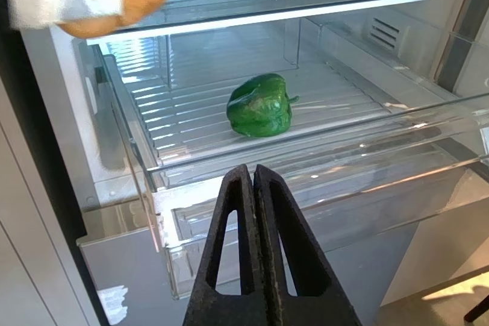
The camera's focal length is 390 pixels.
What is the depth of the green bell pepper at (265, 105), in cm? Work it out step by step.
Real span: about 8.3 cm
Endpoints: (229, 122), (288, 96)
Span in the image = sqrt((288 - 229)^2 + (122 - 96)^2) = 64 px
Depth = focal length * real span / span in the image = 390 * 8.3 / 64 = 50.6 cm
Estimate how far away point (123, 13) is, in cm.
25.1
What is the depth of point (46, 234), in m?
0.58
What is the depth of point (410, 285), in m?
1.16
